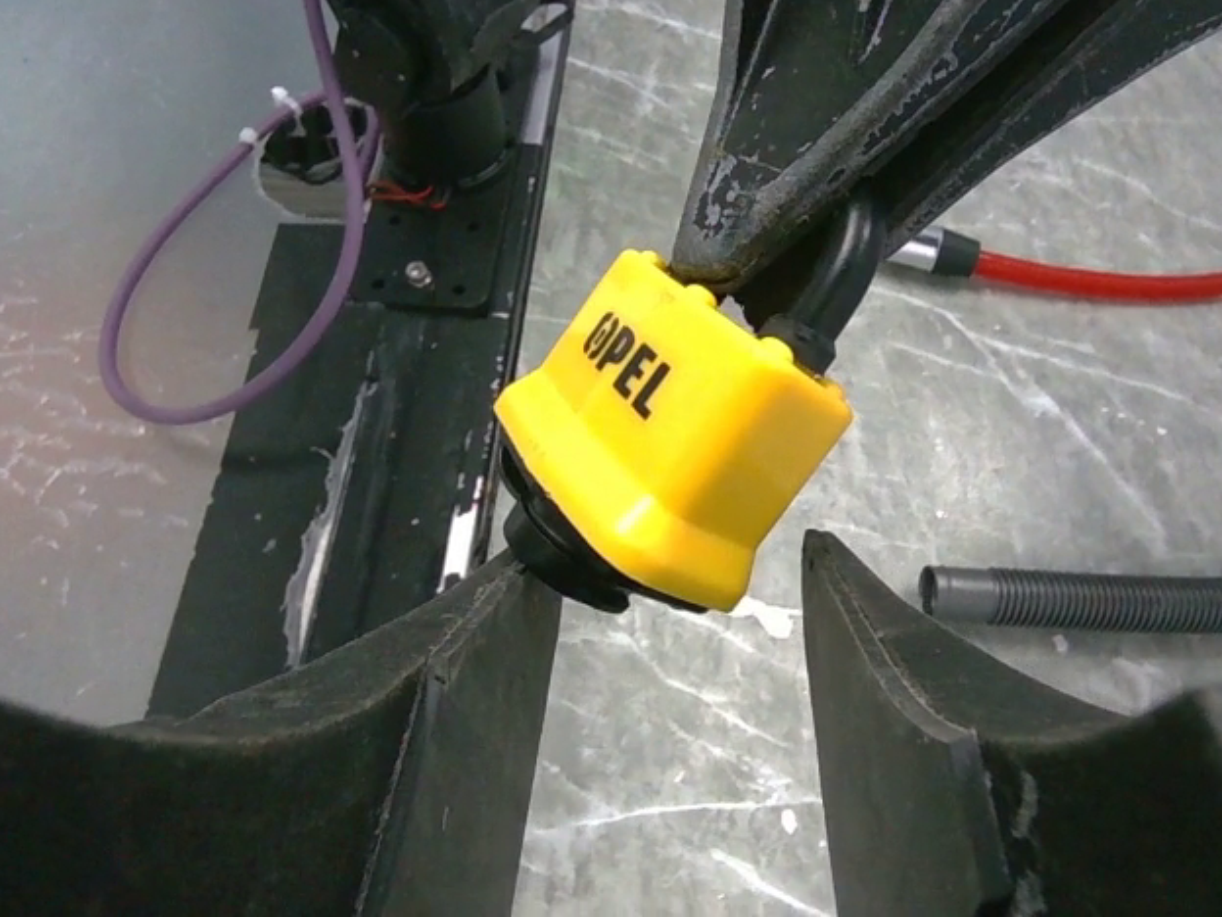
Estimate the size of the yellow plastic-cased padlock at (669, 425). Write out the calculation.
Real span ≈ 3.4 cm
Edge pixels: (588, 543), (740, 326)
Span in pixels = √((740 − 588)² + (543 − 326)²) = 265 px
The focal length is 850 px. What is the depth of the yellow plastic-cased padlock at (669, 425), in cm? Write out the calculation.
Distance from the camera = focal length × real span ÷ span in pixels = 850 × 3.4 ÷ 265 = 10.9 cm
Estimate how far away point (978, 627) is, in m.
0.375
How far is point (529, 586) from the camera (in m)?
0.126
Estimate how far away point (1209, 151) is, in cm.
51.0
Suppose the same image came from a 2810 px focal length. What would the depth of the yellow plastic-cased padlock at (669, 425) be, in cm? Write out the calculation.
Distance from the camera = focal length × real span ÷ span in pixels = 2810 × 3.4 ÷ 265 = 36.1 cm
